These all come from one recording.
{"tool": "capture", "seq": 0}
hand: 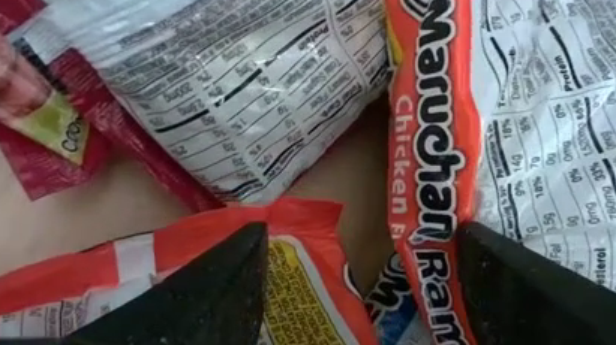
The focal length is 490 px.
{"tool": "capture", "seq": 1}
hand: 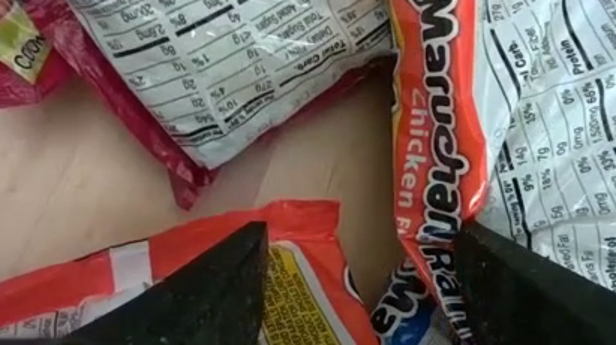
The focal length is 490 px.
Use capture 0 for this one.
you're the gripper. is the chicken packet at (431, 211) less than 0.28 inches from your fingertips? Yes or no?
no
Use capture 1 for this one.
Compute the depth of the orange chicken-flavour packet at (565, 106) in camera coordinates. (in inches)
4.4
